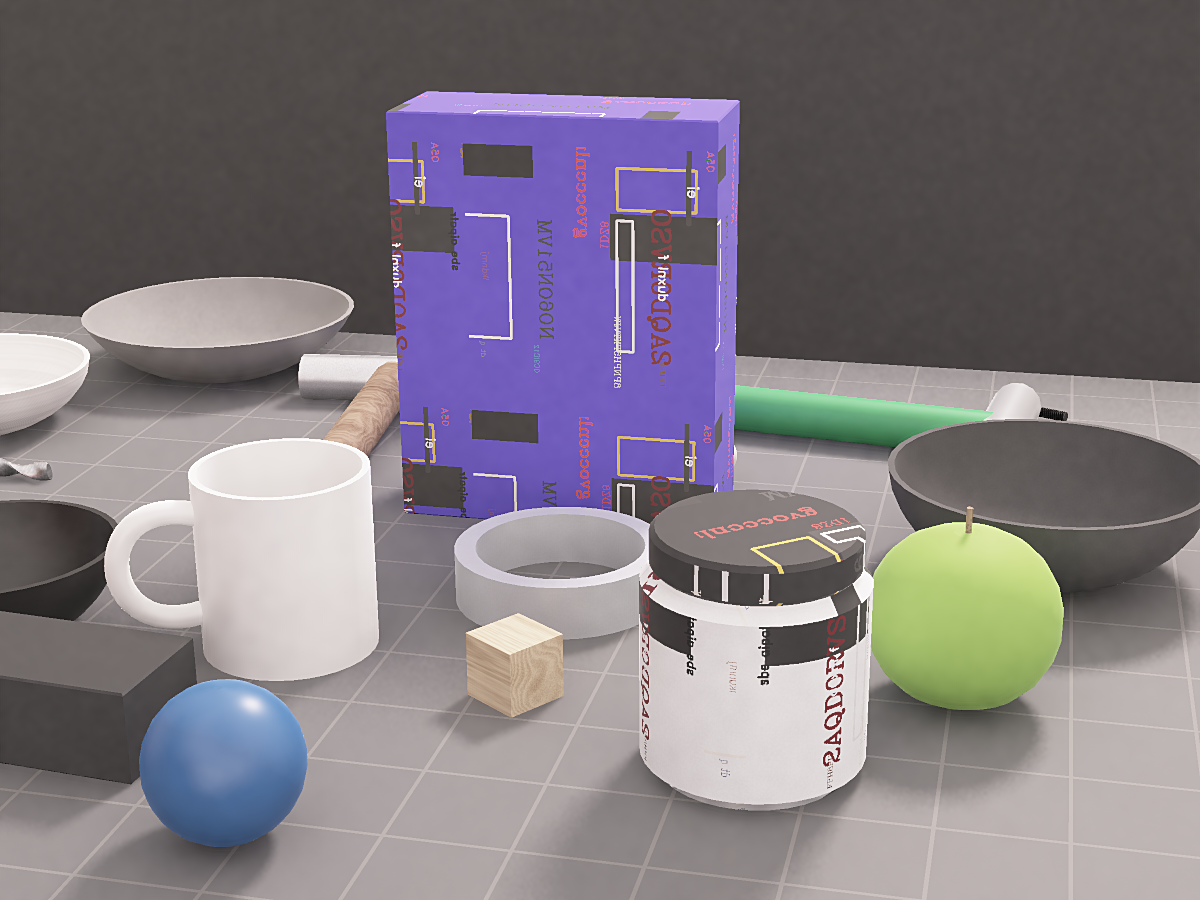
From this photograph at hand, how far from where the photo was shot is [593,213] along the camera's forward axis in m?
0.869

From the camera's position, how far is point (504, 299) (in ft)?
2.930

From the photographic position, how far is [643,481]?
2.979ft

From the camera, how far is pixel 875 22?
4.450 ft

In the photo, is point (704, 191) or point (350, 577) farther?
point (704, 191)

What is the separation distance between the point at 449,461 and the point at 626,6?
1.909 ft

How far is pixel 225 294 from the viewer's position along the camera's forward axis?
4.096 feet

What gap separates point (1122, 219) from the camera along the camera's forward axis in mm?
1362

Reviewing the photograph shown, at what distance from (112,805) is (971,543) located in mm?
333

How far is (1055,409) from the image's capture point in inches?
42.93

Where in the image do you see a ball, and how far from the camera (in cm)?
(223,763), 61.8 cm

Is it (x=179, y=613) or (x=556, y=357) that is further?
(x=556, y=357)

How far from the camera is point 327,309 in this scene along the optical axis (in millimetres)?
1217

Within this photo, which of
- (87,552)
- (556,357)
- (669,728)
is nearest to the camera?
(669,728)

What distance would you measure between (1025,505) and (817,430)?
0.149m

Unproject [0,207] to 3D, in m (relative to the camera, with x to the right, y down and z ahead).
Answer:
(-0.501, -0.203, 1.570)

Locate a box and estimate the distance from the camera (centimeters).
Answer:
(564,300), 88.7 centimeters

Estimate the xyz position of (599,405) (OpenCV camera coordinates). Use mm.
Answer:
(0, -21, 900)

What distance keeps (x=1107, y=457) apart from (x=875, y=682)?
222mm
